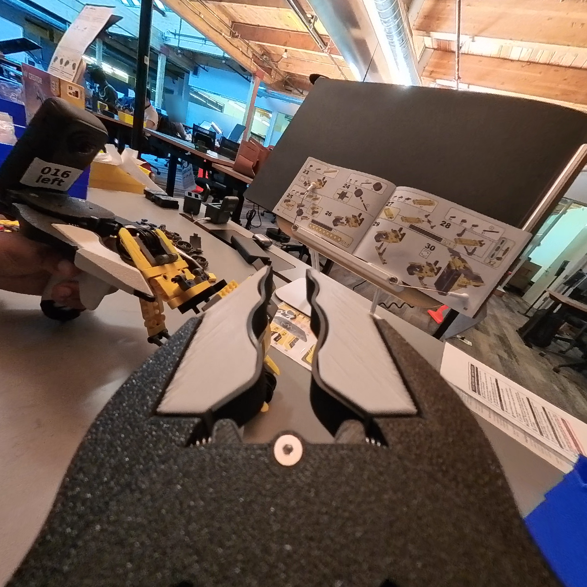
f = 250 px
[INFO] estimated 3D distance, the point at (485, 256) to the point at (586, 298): 192.7 inches
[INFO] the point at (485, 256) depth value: 12.6 inches
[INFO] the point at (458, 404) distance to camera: 2.6 inches
